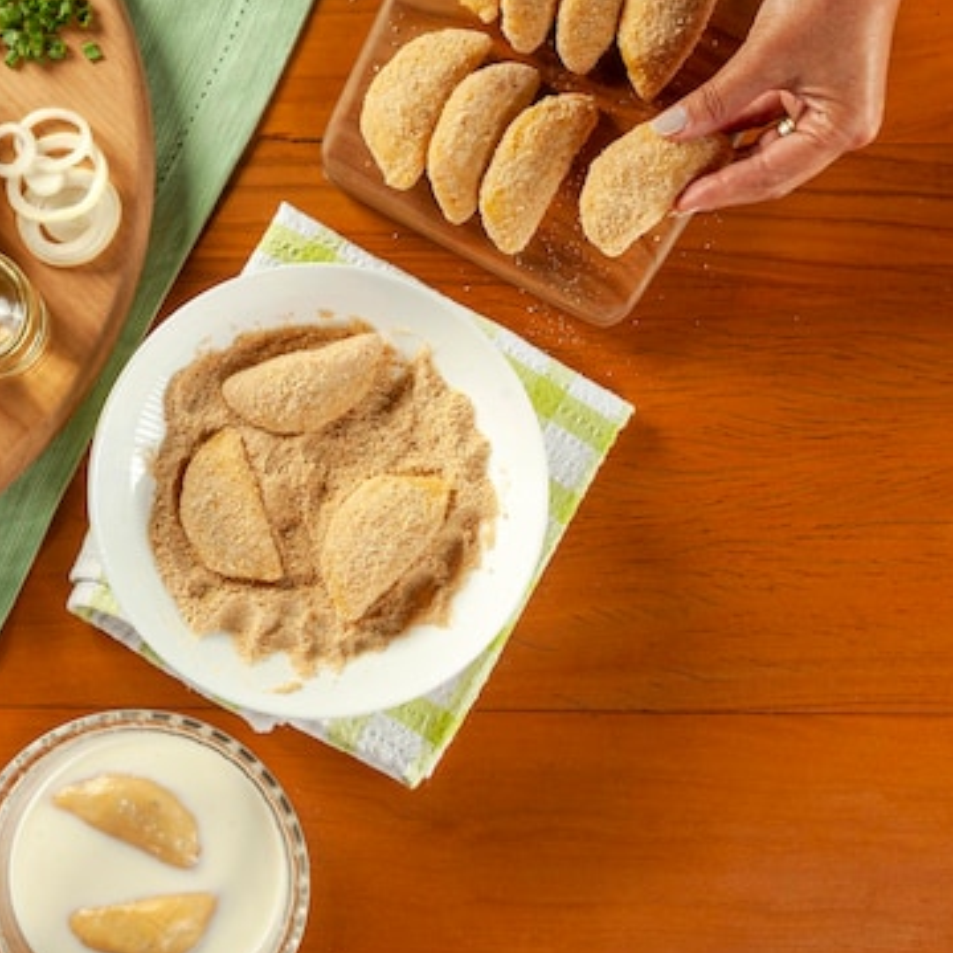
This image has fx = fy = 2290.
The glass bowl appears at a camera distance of 108.9 centimeters.
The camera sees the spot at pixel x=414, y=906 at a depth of 115.1 centimeters.
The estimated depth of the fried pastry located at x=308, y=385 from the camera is 108.2 centimeters.
